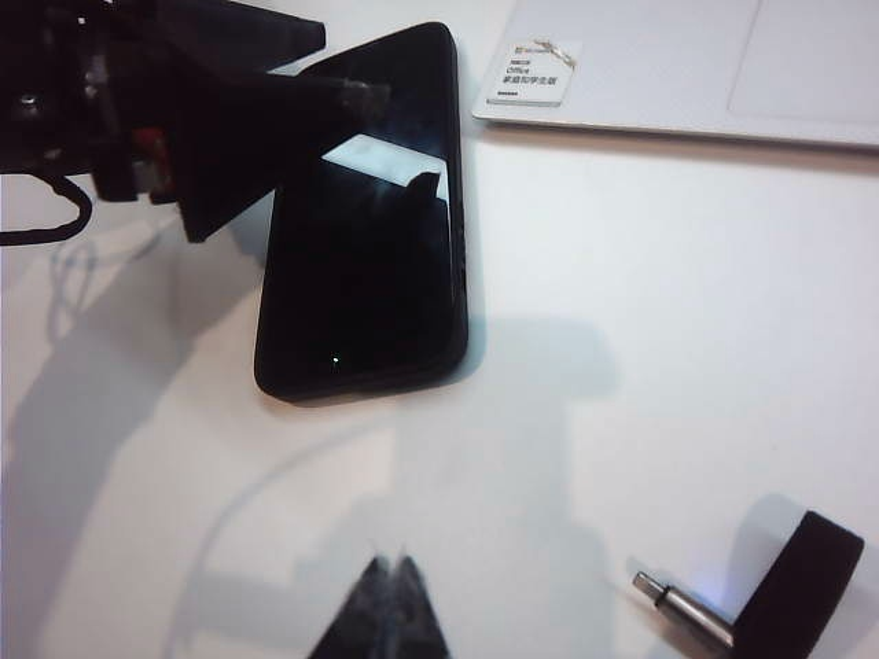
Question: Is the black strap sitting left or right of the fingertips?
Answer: right

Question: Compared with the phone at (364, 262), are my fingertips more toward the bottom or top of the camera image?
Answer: bottom

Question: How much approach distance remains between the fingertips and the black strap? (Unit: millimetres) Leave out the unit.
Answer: 30

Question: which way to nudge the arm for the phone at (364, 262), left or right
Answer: left

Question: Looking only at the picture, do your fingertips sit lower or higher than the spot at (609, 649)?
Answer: higher

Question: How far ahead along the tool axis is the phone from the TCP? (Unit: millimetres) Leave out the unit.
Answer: 144

